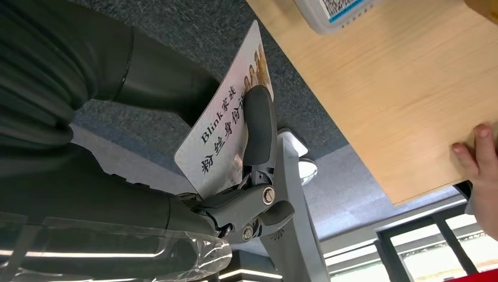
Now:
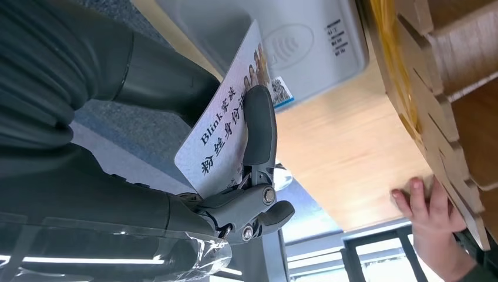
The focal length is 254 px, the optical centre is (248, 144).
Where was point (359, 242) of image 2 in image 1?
[393, 232]
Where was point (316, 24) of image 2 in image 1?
out of view
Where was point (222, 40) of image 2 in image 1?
out of view
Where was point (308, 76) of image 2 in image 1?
out of view
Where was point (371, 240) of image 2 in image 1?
[406, 229]
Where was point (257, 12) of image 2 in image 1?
out of view
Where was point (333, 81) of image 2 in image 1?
out of view
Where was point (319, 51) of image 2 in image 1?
out of view
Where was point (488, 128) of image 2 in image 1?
out of view
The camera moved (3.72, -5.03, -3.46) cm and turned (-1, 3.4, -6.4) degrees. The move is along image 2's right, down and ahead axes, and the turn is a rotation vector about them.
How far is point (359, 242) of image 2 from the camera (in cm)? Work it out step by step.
Match in image 1: (393, 232)
Lens distortion: small
Corrected for the turn = (393, 232) rotated by (1, -3.4, 6.4) degrees = (363, 239)
Shift in x = 363 - 359 = 4 px, too small to triangulate
Depth by eye ≈ 300.6 cm
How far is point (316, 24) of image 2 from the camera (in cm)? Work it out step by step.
Match in image 1: out of view, so can't triangulate
Depth by eye ≈ 14.3 cm
